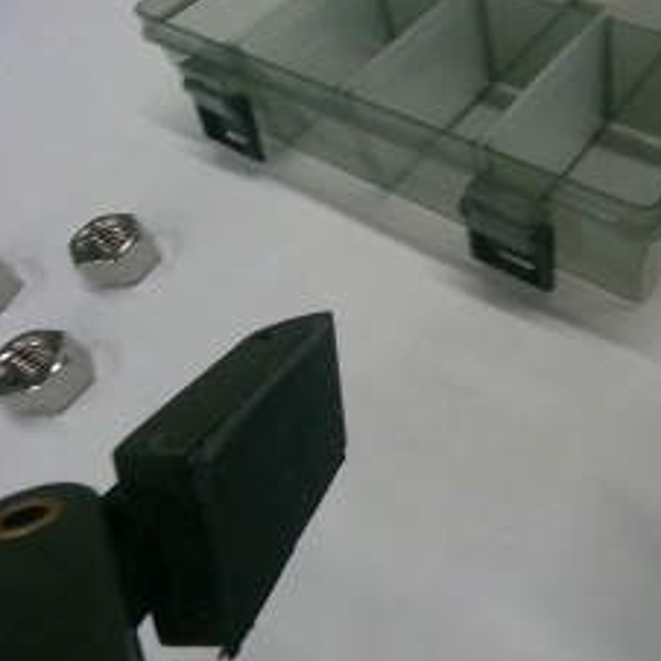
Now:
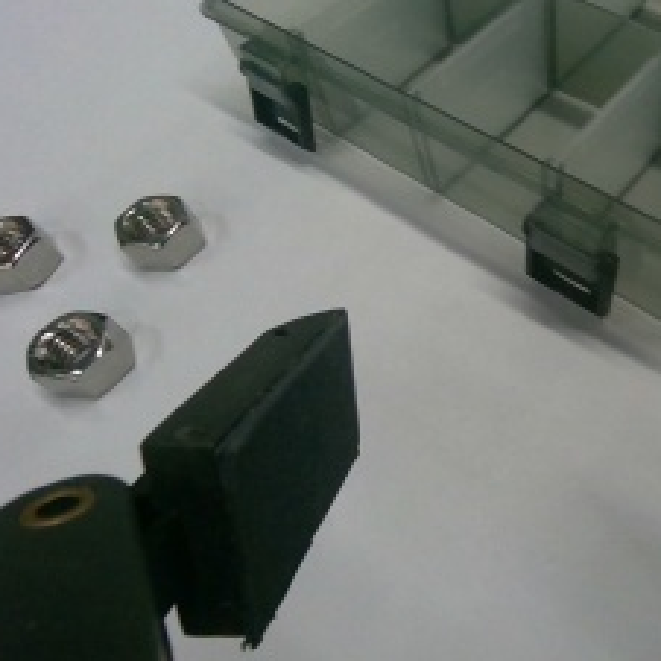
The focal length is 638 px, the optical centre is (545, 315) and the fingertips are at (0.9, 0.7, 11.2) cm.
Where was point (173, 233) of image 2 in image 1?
[126, 249]
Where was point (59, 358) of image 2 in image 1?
[18, 376]
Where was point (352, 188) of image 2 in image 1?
[302, 193]
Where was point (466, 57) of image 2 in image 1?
[397, 52]
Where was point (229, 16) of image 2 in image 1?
[171, 37]
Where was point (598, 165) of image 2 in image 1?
[530, 142]
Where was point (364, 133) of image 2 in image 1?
[312, 140]
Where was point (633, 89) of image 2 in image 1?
[556, 66]
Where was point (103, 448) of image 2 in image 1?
[68, 460]
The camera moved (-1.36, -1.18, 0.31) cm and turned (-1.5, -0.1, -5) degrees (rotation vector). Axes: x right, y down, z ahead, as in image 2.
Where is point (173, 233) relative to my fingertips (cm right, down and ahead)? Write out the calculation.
Same point in image 1: (126, 249)
Lens distortion: small
Corrected for the turn = (126, 249) rotated by (1.5, 0.1, 5) degrees = (134, 196)
Disparity in x = 134 - 173 = -39 px
Pixels from centre = 134 - 545 = -411 px
Depth = (focal length * move right - pixels from centre * move ahead) / disparity = (638 * (-1.36) - (-411) * 0.31) / (-39) = (-867.68 - (-127.41)) / (-39) = -740.27 / (-39) = 19.0 cm
Right of the camera = (x - centre x) * depth / focal length = (173 - 545) * 19.0 / 638 = -11.1 cm
Down from the camera = (y - centre y) * depth / focal length = (233 - 315) * 19.0 / 638 = -2.4 cm
Offset = (right, down, depth) - fingertips = (-11.1, -2.4, 19.0) - (0.9, 0.7, 11.2) = (-12.0, -3.1, 7.8) cm
Is that point where the fingertips would close? no
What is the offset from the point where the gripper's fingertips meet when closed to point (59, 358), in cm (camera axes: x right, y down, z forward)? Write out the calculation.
Same point in image 1: (18, 376)
Lens distortion: small
Corrected for the turn = (18, 376) rotated by (1.5, 0.1, 5) degrees = (18, 313)
Disparity in y = 313 - 358 = -45 px
Pixels from centre = 313 - 315 = -2 px
Depth = (focal length * move down - pixels from centre * move ahead) / disparity = (638 * (-1.18) - (-2) * 0.31) / (-45) = (-752.84 - (-0.62)) / (-45) = -752.22 / (-45) = 16.7 cm
Right of the camera: about -12.9 cm
Down from the camera: about 1.1 cm
Offset = (right, down, depth) - fingertips = (-12.9, 1.1, 16.7) - (0.9, 0.7, 11.2) = (-13.8, 0.4, 5.5) cm
Is that point where the fingertips would close? no
